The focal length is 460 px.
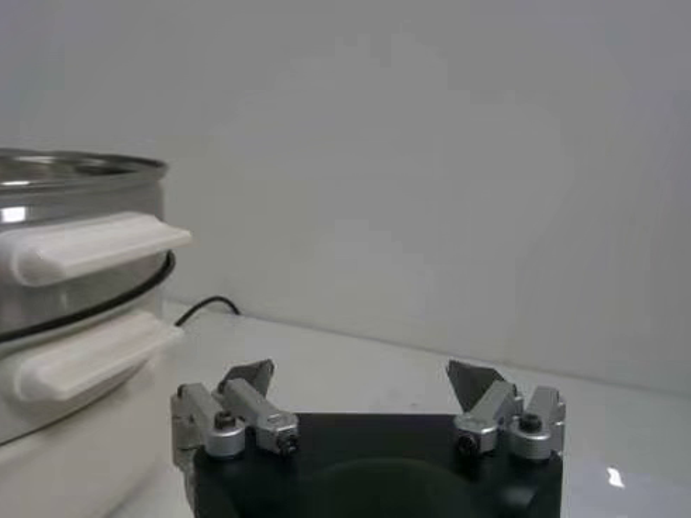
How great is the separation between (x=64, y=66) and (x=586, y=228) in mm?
708

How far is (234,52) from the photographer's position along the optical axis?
0.56 metres

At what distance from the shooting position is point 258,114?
0.56 m

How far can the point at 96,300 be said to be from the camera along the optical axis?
0.25 m

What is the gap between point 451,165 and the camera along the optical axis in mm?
502

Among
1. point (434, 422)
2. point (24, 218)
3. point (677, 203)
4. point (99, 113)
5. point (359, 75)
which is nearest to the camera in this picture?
point (434, 422)

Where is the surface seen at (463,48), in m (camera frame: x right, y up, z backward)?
(0.120, 0.214, -0.470)

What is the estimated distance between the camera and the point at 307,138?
0.55 m

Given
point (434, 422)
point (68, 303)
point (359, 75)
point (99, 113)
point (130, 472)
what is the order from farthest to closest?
1. point (99, 113)
2. point (359, 75)
3. point (130, 472)
4. point (68, 303)
5. point (434, 422)

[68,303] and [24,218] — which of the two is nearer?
[24,218]

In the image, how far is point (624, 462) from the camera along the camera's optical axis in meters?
0.38

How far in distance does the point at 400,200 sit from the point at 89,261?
1.248 feet

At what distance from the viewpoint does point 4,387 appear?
8.31 inches

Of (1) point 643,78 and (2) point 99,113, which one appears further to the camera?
(2) point 99,113

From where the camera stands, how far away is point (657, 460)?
0.39 metres

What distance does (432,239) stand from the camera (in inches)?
20.80

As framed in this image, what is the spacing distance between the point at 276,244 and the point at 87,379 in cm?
39.2

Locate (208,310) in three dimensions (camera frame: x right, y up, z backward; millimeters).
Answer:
(-192, -72, -644)

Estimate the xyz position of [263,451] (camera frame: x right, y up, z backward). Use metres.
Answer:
(-0.026, -0.060, -0.143)

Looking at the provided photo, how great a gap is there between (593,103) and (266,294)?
0.43 metres

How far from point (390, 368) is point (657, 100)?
14.56 inches

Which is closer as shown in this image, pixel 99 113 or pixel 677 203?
pixel 677 203

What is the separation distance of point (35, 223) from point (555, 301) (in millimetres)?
475
